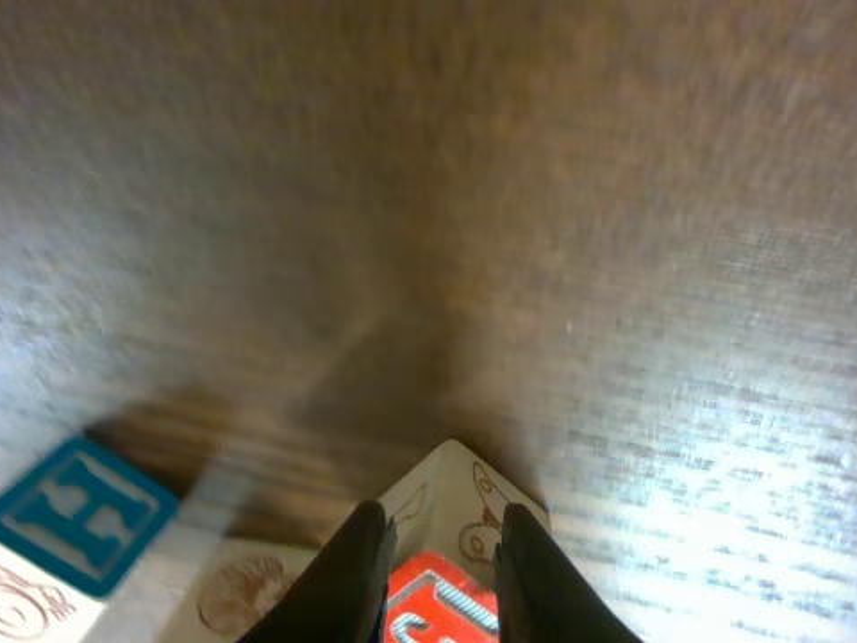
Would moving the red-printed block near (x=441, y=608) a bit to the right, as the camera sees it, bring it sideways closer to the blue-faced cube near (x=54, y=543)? no
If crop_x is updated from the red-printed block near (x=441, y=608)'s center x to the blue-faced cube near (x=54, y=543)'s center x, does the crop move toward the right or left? left
